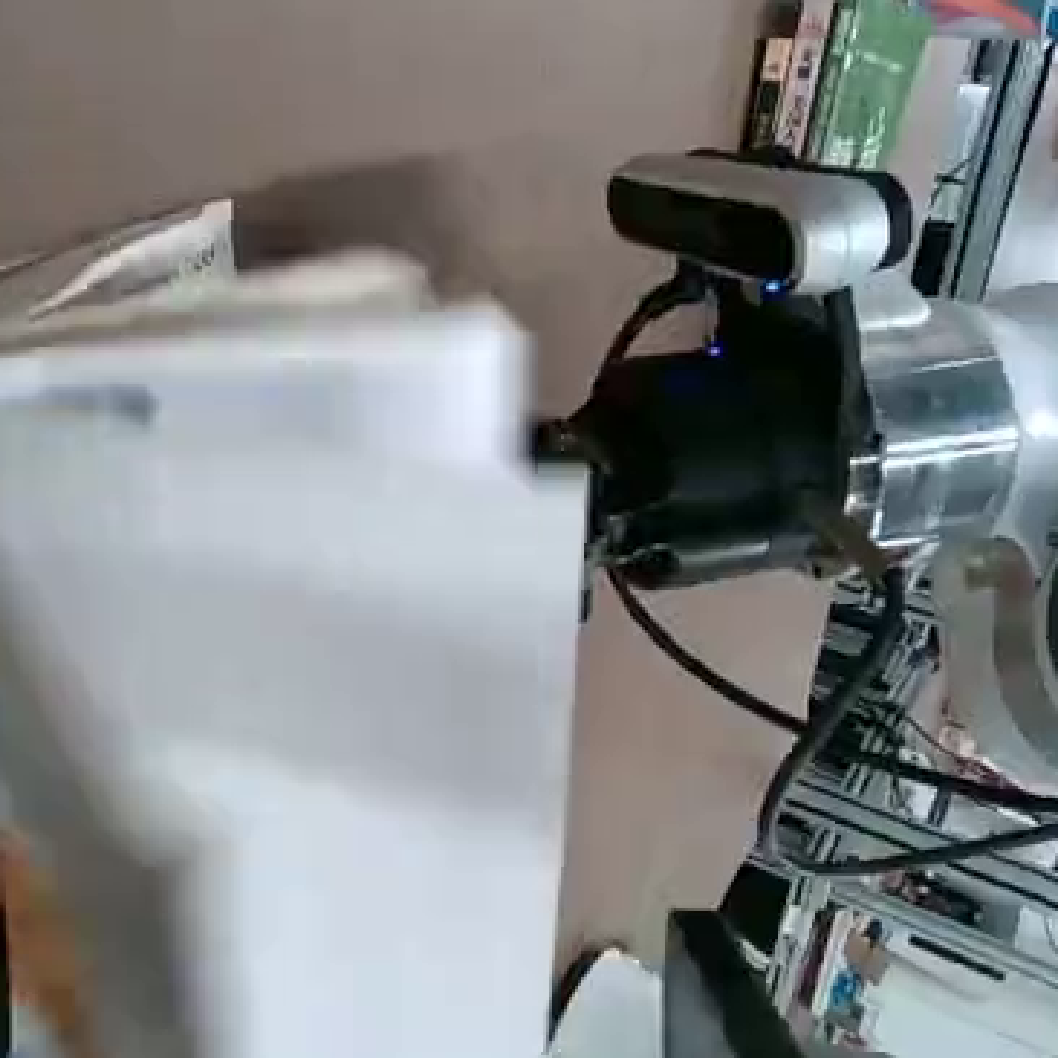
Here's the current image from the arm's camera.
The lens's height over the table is 22 centimeters.
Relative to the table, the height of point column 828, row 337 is 14 centimeters.
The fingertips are 15 centimeters off the table.
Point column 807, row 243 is 14 centimeters above the table.
